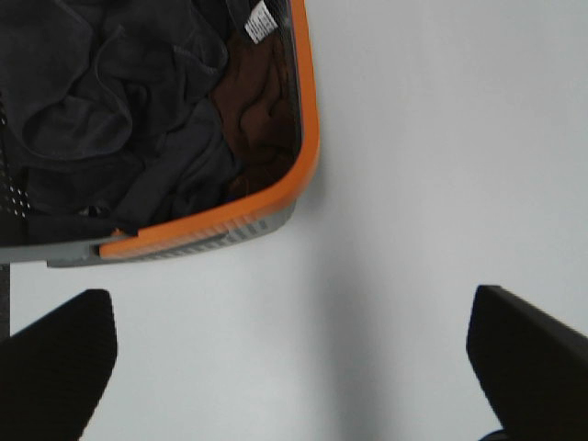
depth from camera for the towel at pixel [111, 120]
Write numbers in words.
Forty-one centimetres.
How far does the camera sit from pixel [169, 130]? Write numbers in words.
Forty-four centimetres.
Depth estimate for the small white tag at pixel [262, 20], please. Write numbers in words.
Forty centimetres.
At what distance from the camera does the brown cloth at pixel [262, 110] appear? Write numbers in words.
Thirty-seven centimetres.
Judging from the image, how far is the towel at pixel [111, 120] from the brown cloth at pixel [262, 110]? Write numbers in words.
Fourteen centimetres.
I want the one farther from the camera, pixel [558, 115] or pixel [40, 140].
Pixel [558, 115].
Pixel [204, 424] is how far from the camera? Write numbers in words.
Forty-two centimetres.
How far into the scene is pixel [276, 413], counting from the camera? Write numbers in words.
Forty-two centimetres.
